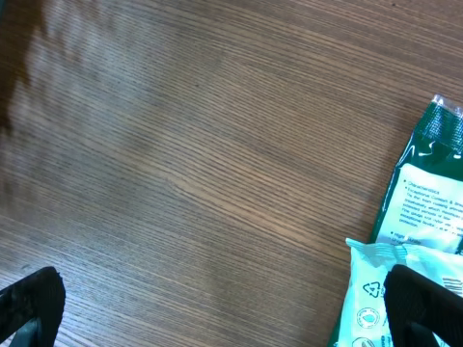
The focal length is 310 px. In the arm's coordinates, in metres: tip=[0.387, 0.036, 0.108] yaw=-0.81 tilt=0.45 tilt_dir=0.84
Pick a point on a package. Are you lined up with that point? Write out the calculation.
Package: at (455, 271)
Where the gripper would land: (231, 223)
Error right in the picture ≈ 0.135 m
Error up in the picture ≈ -0.022 m
Picture right, in the arm's axes = (cos(yaw), sin(yaw)) = (cos(-0.81), sin(-0.81)) = (0.689, -0.724)
Picture up, in the arm's axes = (-sin(yaw), cos(yaw)) = (0.724, 0.689)
Move = error right * picture right + error up * picture up = 0.135 * (0.689, -0.724) + (-0.022) * (0.724, 0.689) = (0.077, -0.113) m
New position = tip + move = (0.387, 0.036) + (0.077, -0.113) = (0.464, -0.077) m
Length of the move = sqrt(0.077^2 + (-0.113)^2) = 0.137 m
Lined up (within 0.02 m)? 0.137 >= 0.02, so no
